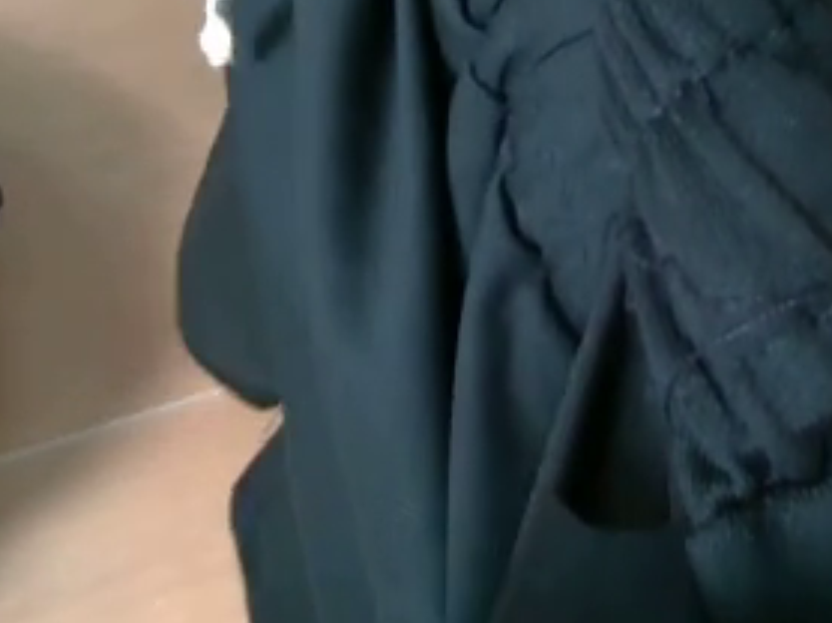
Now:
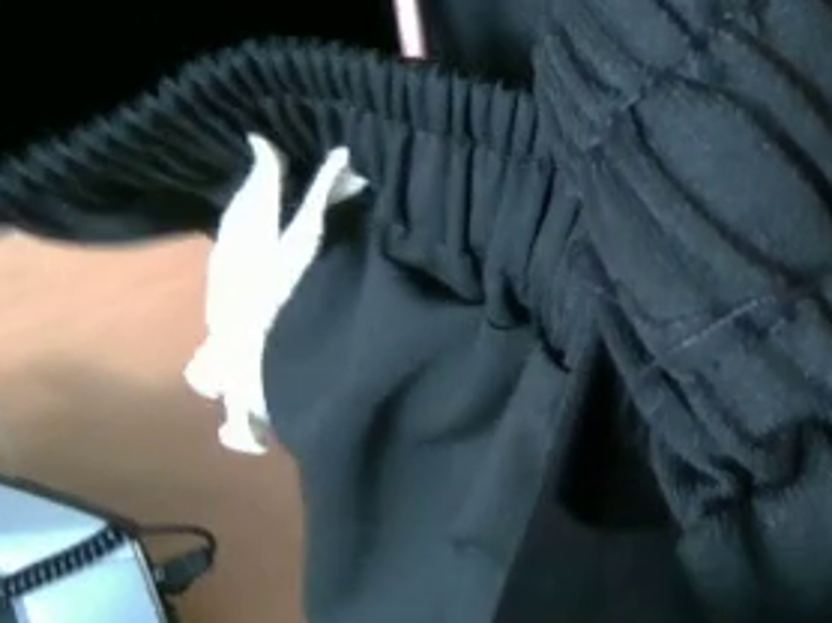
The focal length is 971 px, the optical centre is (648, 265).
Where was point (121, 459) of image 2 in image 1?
out of view
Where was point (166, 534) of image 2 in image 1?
out of view
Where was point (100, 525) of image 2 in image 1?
out of view
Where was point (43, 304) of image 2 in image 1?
out of view
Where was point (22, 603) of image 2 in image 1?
out of view
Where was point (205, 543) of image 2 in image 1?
out of view
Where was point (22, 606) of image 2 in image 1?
out of view
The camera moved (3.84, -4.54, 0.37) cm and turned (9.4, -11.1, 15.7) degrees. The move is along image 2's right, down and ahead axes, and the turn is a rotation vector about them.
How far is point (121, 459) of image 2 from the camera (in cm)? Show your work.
Same point in image 1: out of view, so can't triangulate
Estimated depth ~ 107.1 cm
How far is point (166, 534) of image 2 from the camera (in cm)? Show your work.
Same point in image 1: out of view, so can't triangulate
Estimated depth ~ 89.3 cm
